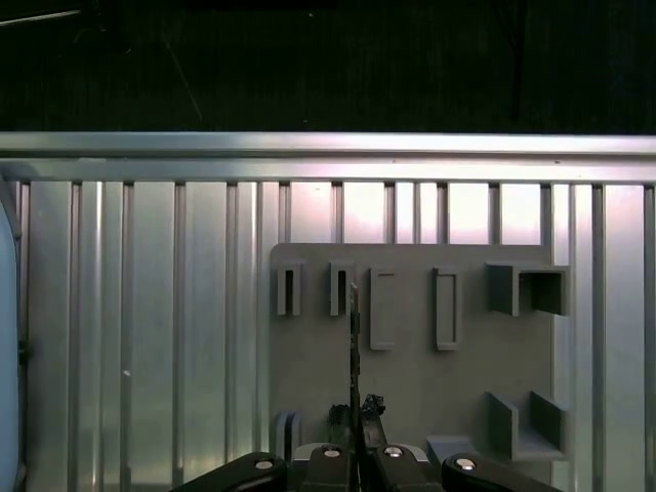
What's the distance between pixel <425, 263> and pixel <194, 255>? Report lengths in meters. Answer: Best guess: 0.172 m.
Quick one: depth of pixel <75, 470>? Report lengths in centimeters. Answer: I'd say 30.3 cm.
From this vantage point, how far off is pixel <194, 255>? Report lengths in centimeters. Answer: About 30.5 cm.
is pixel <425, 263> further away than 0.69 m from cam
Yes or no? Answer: no
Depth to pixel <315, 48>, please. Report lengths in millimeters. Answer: Its depth is about 1108 mm.
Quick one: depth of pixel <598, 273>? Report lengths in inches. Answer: Close to 12.1 in.
